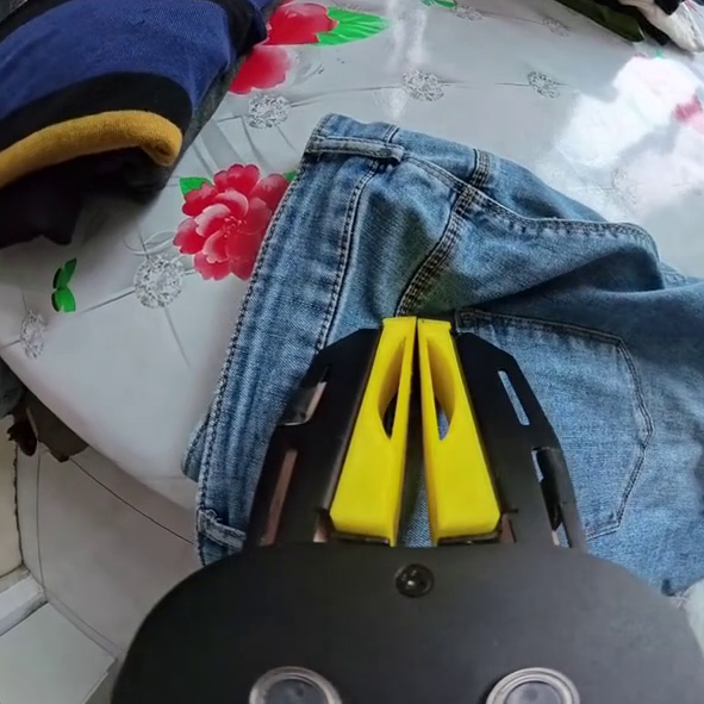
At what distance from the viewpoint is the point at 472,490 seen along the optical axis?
0.219ft

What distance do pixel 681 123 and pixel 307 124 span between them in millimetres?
500

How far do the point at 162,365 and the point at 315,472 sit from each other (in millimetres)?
179

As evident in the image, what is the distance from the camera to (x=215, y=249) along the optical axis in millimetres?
218

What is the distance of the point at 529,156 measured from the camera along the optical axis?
0.743ft

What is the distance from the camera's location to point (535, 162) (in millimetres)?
226

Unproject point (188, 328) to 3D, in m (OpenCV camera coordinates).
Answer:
(-0.108, -0.014, 0.211)

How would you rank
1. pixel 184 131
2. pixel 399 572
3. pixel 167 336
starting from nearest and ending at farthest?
pixel 399 572
pixel 184 131
pixel 167 336

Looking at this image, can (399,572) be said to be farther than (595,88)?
No

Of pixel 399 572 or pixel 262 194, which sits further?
pixel 262 194

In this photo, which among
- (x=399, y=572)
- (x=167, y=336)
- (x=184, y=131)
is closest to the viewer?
(x=399, y=572)

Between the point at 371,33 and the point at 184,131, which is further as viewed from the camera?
the point at 371,33

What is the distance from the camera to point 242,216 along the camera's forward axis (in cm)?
22.2

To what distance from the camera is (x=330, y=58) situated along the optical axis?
0.234 meters

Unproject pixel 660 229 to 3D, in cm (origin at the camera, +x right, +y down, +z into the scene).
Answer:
(30.1, -11.8, 22.0)

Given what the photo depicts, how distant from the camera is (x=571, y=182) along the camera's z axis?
22.4 cm

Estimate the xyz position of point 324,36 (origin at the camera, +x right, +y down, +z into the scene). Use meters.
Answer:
(-0.045, -0.299, 0.236)

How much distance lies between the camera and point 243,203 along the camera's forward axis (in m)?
0.223

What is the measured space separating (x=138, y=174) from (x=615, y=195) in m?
0.392

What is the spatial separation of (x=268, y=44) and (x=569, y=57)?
1.137 feet

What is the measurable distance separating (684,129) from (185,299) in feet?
2.011

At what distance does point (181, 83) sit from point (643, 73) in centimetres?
57.2

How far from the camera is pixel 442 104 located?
0.230 meters
